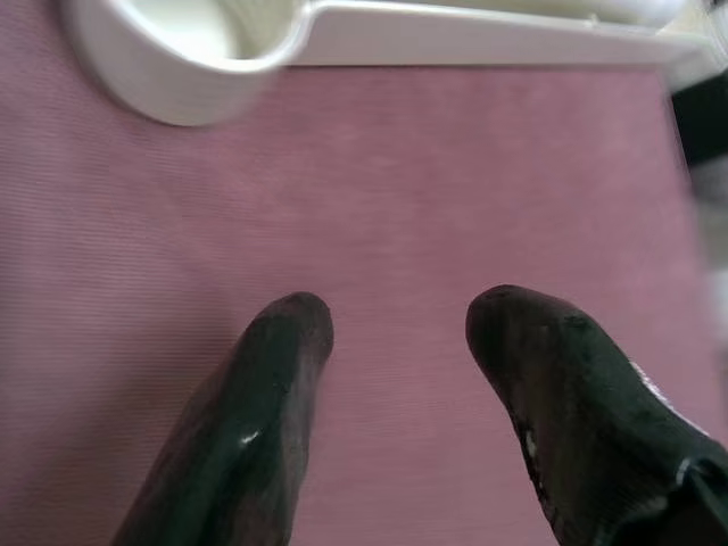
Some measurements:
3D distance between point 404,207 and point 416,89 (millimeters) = 52
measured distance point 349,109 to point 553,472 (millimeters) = 137
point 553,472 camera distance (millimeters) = 66
